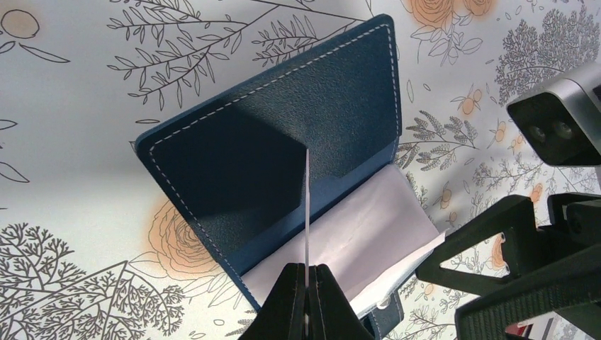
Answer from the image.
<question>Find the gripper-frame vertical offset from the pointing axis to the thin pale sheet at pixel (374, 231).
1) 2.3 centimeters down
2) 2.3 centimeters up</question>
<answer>1) 2.3 centimeters down</answer>
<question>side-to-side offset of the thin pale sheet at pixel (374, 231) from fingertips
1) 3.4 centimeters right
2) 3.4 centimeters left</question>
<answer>1) 3.4 centimeters right</answer>
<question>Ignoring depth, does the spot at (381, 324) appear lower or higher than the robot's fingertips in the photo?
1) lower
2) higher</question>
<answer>1) lower</answer>
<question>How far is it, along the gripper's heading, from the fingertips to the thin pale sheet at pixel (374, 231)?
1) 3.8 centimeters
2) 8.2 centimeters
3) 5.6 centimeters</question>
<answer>3) 5.6 centimeters</answer>
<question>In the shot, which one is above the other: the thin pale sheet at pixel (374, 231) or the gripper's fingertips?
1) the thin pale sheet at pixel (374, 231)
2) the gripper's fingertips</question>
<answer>1) the thin pale sheet at pixel (374, 231)</answer>
